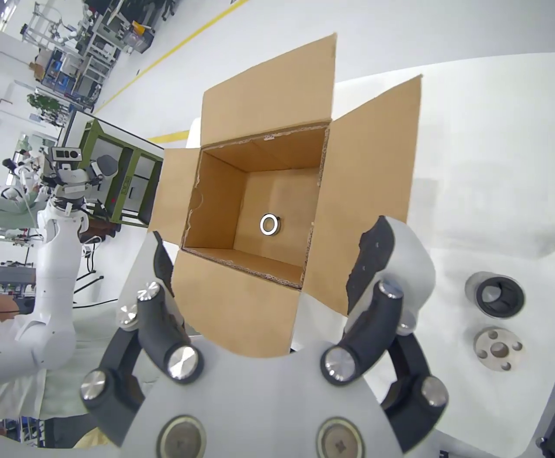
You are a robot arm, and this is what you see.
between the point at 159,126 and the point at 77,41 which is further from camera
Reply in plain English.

The point at 77,41 is more distant.

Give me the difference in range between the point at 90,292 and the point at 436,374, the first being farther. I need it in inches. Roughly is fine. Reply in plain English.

Around 94 in, I think.

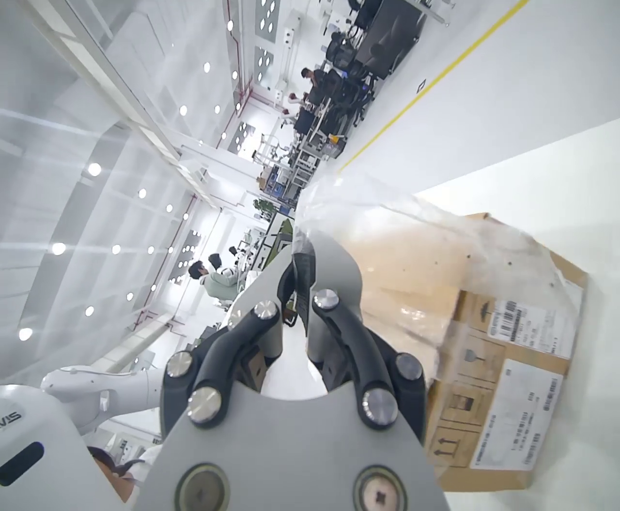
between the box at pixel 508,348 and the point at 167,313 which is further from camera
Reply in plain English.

The point at 167,313 is more distant.

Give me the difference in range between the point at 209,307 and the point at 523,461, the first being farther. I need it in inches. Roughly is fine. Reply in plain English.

Around 257 in, I think.

